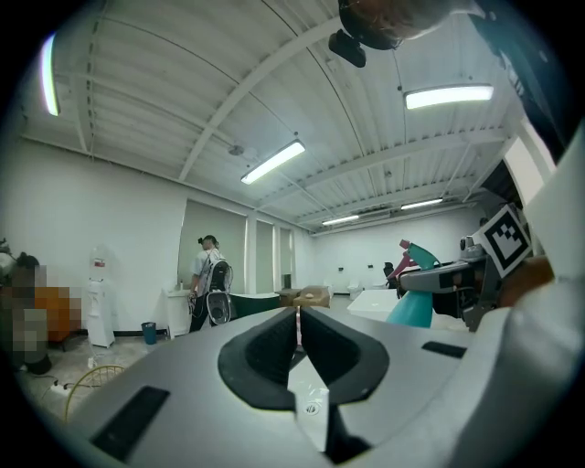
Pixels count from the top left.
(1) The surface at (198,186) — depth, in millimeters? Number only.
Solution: 2257
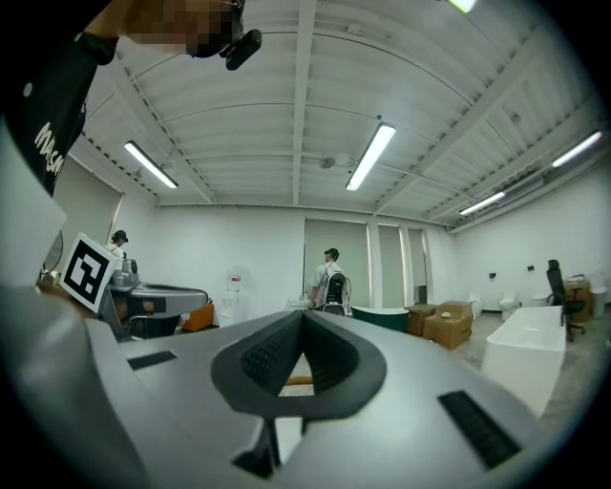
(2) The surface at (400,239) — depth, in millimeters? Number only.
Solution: 3247
